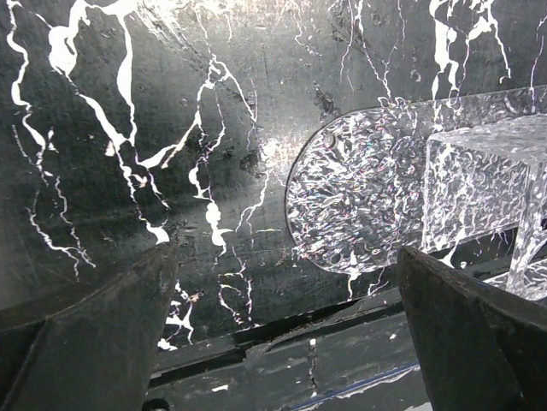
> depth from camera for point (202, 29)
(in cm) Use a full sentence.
Point (202, 29) is at a depth of 19.1 cm.
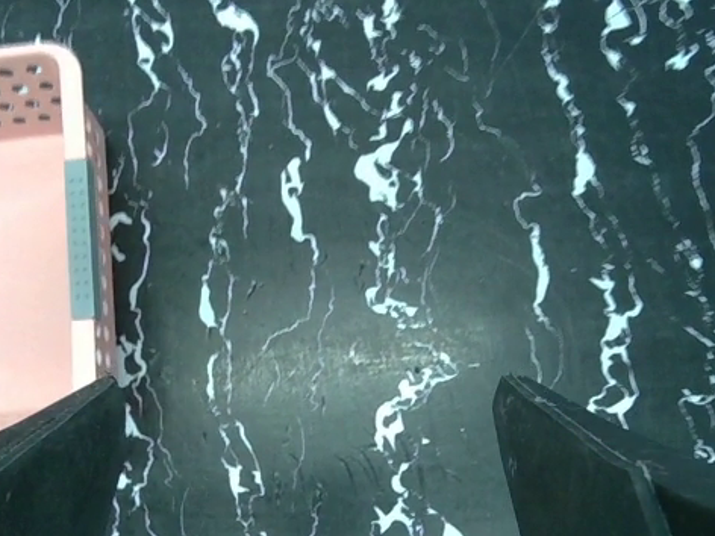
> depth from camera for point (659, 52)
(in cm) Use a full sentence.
Point (659, 52) is at a depth of 43.4 cm.
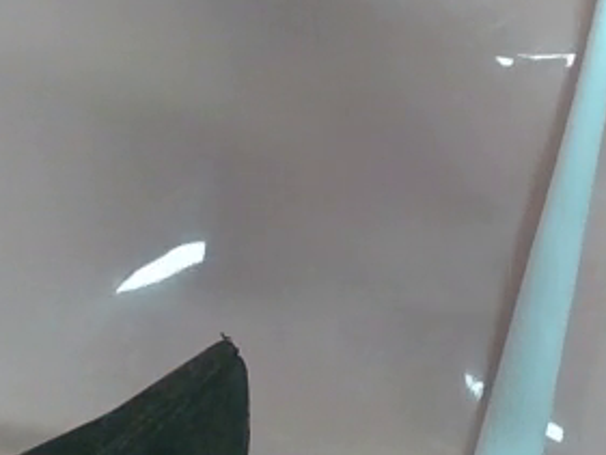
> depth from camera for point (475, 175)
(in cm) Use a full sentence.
Point (475, 175) is at a depth of 18.9 cm.
